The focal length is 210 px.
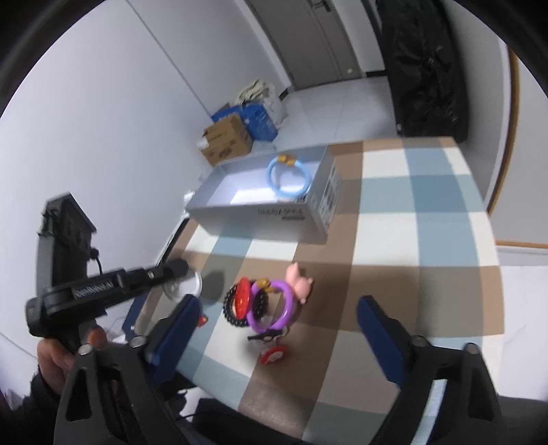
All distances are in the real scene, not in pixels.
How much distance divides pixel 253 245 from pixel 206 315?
0.337 feet

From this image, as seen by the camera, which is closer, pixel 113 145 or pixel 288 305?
pixel 288 305

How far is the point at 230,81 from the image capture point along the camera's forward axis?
4.357 feet

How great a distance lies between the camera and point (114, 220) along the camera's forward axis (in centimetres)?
76.9

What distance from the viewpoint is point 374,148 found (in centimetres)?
27.6

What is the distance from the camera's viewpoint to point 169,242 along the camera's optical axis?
1.041m

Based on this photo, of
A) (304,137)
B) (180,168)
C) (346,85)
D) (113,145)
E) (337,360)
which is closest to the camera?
(337,360)

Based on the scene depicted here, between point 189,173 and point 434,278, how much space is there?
4.140 ft

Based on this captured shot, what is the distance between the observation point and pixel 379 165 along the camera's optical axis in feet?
0.824

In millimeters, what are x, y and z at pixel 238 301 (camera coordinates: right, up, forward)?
(-40, -61, 196)

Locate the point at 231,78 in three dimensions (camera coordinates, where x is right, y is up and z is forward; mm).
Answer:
(-398, 1300, 1326)

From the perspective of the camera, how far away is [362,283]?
173mm

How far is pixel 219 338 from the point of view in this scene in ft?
0.644

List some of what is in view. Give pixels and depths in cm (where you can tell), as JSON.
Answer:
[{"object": "purple bangle", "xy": [272, 305]}, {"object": "checkered table", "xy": [428, 212], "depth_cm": 17.9}, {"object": "pink pig charm", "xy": [300, 281], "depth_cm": 17.9}, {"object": "transparent bangle", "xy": [183, 282]}, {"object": "blue bangle", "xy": [288, 177]}, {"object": "open grey box", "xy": [260, 219], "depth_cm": 21.8}]

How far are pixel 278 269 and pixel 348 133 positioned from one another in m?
1.155

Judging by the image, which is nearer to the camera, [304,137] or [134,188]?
[134,188]

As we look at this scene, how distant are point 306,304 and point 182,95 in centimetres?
138.7

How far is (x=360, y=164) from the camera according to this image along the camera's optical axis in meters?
0.268
